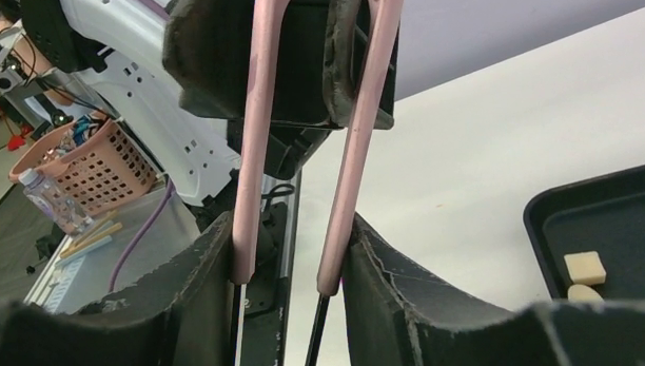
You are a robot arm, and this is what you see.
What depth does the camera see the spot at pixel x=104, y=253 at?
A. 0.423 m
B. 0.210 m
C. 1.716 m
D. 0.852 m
D.
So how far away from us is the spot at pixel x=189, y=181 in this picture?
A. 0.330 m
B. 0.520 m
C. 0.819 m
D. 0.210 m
B.
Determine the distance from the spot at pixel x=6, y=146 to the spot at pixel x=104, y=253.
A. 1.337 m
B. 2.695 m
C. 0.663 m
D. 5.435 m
D.
